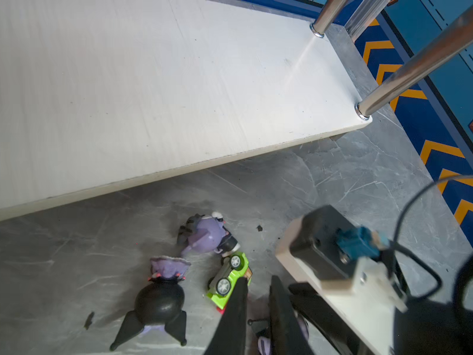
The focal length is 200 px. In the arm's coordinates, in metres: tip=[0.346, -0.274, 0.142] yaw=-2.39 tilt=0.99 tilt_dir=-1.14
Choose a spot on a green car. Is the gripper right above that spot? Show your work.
Green car: pixel (235, 269)
Going straight down, the gripper lands at: (201, 283)
Offset right in the image ≈ 0.024 m
Offset up in the image ≈ 0.011 m
Image right, in the arm's axes = (cos(yaw), sin(yaw)) = (cos(-2.39), sin(-2.39)) = (-0.731, -0.683)
Image up, in the arm's axes = (-sin(yaw), cos(yaw)) = (0.683, -0.731)
Move = offset right × image right + offset up × image up = 0.024 × (-0.731, -0.683) + 0.011 × (0.683, -0.731) = (-0.010, -0.024) m
New position = tip + move = (0.346, -0.274) + (-0.010, -0.024) = (0.336, -0.298) m
Distance to move = √((-0.010)² + (-0.024)²) = 0.026 m
Lined up (within 0.02 m)? 0.026 ≥ 0.02, so no
